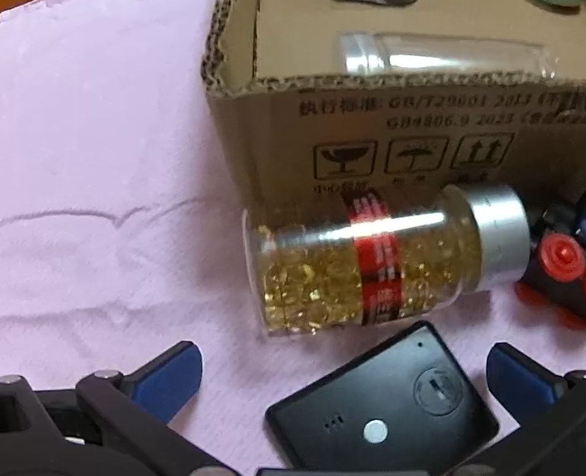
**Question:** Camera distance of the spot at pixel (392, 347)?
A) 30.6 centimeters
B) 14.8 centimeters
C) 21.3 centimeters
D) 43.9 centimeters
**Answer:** B)

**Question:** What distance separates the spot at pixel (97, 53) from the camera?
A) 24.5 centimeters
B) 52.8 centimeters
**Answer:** A)

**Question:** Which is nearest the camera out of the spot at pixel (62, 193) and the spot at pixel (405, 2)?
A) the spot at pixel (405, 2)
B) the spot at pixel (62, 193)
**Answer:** B)

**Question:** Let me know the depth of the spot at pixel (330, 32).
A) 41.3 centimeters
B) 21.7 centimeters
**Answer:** B)

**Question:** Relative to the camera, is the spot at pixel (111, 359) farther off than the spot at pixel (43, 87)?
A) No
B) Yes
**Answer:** A)

